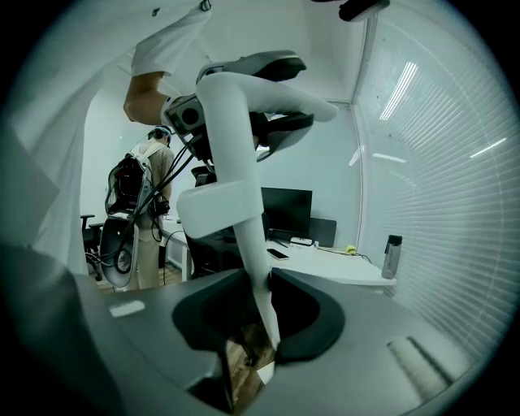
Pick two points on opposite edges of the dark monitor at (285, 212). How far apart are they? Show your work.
Physical span ≈ 33.7 cm
Opposite edges: (284, 230), (287, 189)
Span in pixels = √((287 - 284)² + (230 - 189)²) = 41 px
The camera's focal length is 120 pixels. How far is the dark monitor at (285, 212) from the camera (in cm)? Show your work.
Distance = focal length · physical span / span in pixels = 120 · 33.7 / 41 = 98.6 cm
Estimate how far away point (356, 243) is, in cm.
89.8
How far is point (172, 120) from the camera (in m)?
0.12
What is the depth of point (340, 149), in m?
1.03
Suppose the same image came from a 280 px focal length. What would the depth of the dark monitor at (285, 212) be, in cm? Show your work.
Distance = focal length · physical span / span in pixels = 280 · 33.7 / 41 = 230.1 cm
